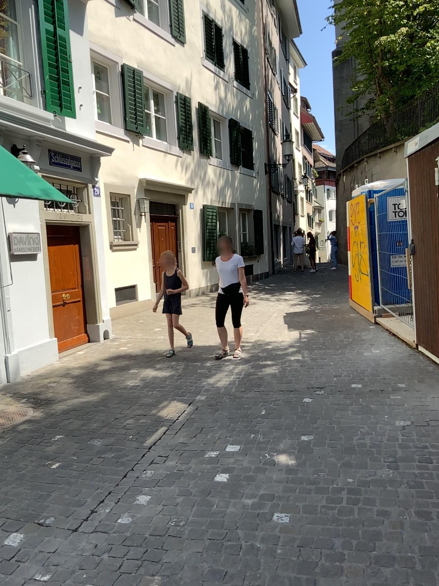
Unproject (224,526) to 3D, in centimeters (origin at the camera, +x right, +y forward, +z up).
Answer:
(2, 267, -128)

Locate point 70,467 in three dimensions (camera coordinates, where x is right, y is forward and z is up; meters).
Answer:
(-1.08, 3.53, -1.27)

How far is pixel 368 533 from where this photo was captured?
2500 millimetres

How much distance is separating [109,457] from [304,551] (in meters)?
1.75

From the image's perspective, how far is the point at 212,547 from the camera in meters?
2.50

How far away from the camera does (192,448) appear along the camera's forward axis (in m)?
3.72

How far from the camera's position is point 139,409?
4.64m

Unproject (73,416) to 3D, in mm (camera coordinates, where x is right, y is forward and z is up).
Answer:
(-1369, 4539, -1164)

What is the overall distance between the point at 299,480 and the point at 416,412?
145cm

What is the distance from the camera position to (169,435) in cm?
401

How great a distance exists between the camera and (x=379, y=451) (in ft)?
11.1

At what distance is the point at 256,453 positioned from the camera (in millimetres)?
3549

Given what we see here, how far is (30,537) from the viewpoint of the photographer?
2.70 m

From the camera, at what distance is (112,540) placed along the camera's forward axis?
8.64 ft
